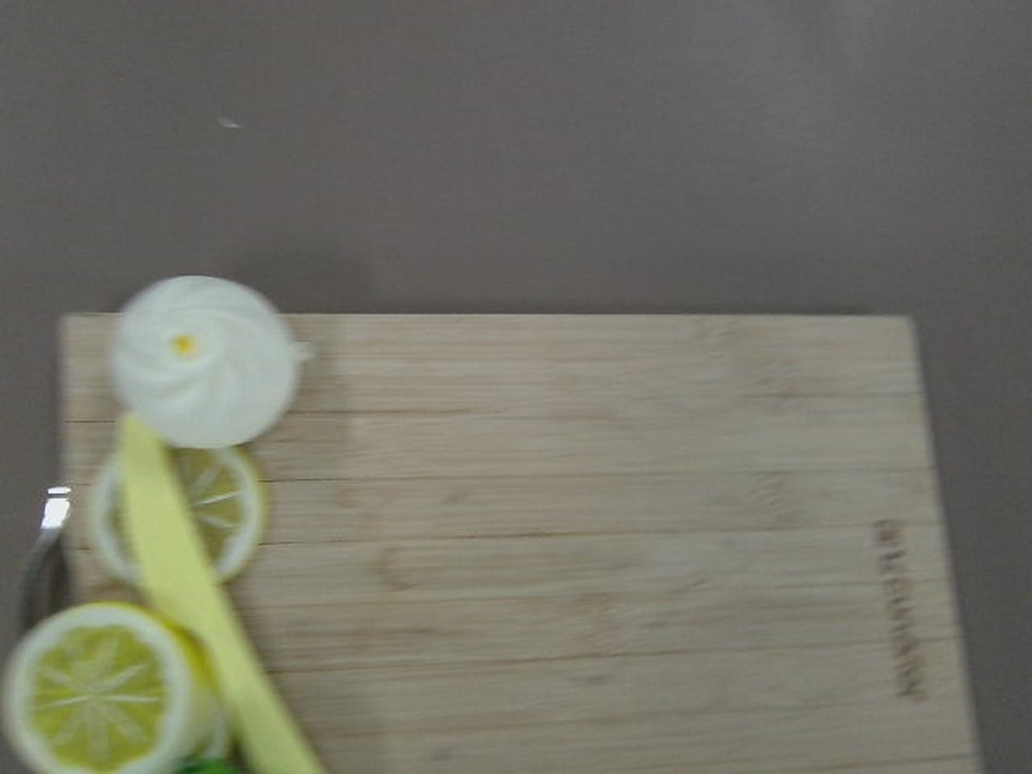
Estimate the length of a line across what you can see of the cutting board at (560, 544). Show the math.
True span: about 26.0 cm
Edges: (265, 544), (944, 544)
Span in pixels = 944 - 265 = 679 px
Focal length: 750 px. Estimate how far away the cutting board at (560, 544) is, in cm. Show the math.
Depth = focal length * true span / span in pixels = 750 * 26.0 / 679 = 28.7 cm
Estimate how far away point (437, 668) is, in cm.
26.8
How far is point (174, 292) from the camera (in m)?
0.244
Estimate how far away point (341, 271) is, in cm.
29.9
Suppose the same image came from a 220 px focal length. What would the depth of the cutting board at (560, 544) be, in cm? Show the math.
Depth = focal length * true span / span in pixels = 220 * 26.0 / 679 = 8.4 cm
